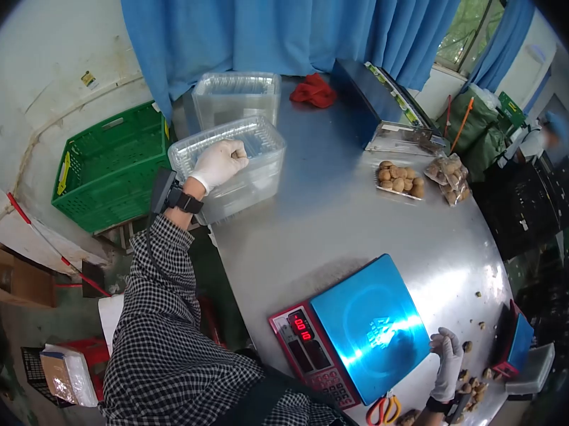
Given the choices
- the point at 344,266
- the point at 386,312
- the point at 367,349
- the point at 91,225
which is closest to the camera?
the point at 367,349

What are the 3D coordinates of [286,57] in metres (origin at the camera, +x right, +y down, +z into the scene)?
(0.014, -0.718, 0.819)

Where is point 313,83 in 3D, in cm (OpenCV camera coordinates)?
(12.4, -54.2, 79.4)

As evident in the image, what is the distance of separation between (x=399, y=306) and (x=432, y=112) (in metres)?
2.069

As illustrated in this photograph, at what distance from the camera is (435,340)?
1.011ft

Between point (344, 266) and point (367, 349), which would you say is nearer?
point (367, 349)

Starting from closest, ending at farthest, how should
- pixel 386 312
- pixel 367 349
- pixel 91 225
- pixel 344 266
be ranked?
pixel 367 349 < pixel 386 312 < pixel 344 266 < pixel 91 225

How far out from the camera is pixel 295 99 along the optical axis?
80.8cm

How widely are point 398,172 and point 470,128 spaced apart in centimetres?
159.7

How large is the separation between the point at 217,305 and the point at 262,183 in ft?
3.050

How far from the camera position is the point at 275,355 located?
0.418 m

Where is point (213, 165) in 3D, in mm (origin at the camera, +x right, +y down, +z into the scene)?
(-112, -76, 328)

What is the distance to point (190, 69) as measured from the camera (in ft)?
2.447

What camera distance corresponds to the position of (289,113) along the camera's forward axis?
825 millimetres

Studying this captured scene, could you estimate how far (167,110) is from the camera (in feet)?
2.442

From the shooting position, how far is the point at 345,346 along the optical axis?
0.360 m

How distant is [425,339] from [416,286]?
20.7 cm

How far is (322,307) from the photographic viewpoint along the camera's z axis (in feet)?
1.295

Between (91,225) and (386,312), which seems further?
(91,225)

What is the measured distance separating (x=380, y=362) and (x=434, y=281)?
0.368 m

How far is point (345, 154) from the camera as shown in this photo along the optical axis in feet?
2.552

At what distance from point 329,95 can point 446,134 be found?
169.8cm
